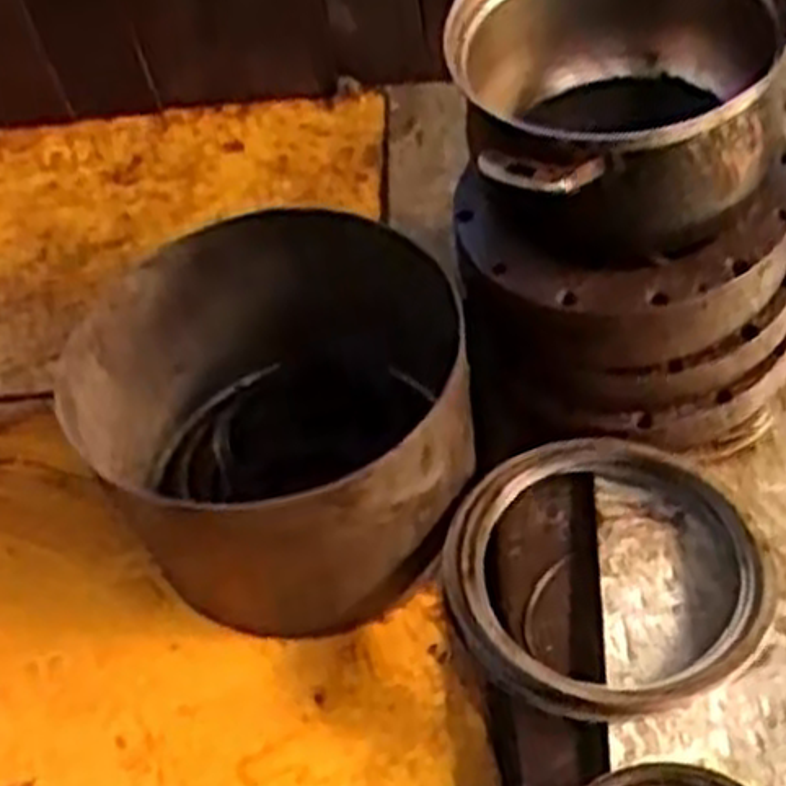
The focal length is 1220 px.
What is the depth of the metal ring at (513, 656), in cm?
83.4
